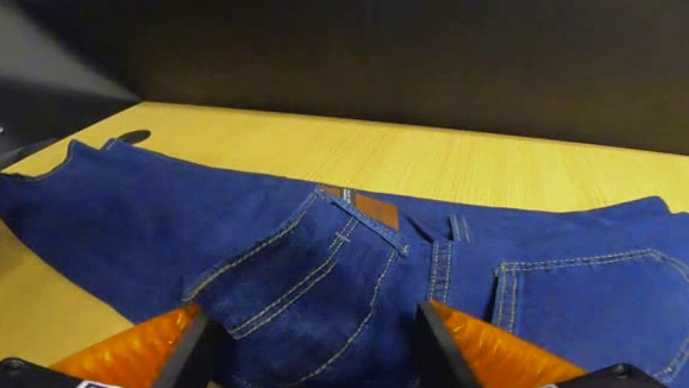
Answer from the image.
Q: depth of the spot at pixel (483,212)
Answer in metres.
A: 0.273 m.
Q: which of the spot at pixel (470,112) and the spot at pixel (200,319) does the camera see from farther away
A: The spot at pixel (470,112).
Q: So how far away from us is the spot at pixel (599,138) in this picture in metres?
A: 0.392 m.
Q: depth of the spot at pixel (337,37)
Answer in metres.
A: 0.413 m.
